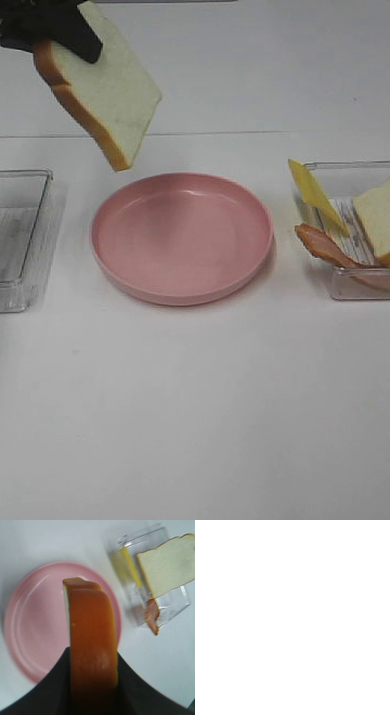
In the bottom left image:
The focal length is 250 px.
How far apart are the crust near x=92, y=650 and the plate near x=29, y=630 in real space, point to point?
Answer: 236 millimeters
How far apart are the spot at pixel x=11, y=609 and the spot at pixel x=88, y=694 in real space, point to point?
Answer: 236 millimeters
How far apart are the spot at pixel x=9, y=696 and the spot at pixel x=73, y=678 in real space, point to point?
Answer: 241 millimeters
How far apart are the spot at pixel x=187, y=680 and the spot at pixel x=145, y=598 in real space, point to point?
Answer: 174 millimeters
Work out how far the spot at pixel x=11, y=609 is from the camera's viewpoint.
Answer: 292 millimeters
